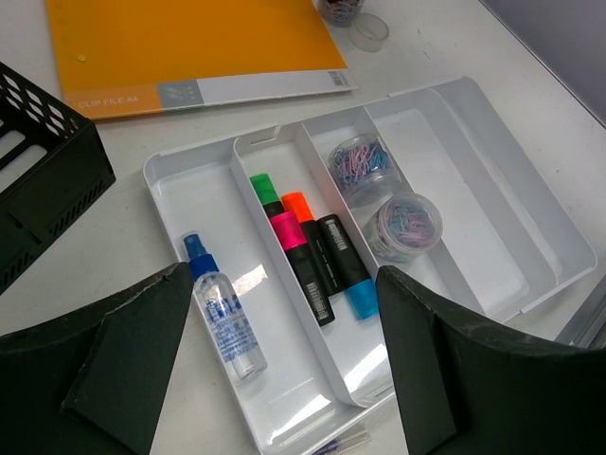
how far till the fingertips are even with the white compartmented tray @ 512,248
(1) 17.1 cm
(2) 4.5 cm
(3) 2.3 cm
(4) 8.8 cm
1
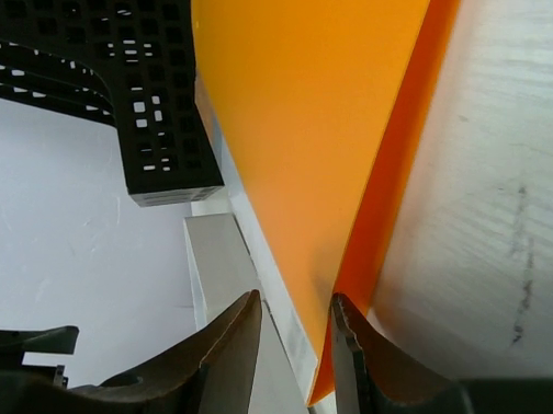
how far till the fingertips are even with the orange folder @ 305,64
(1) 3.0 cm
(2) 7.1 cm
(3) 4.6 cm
2
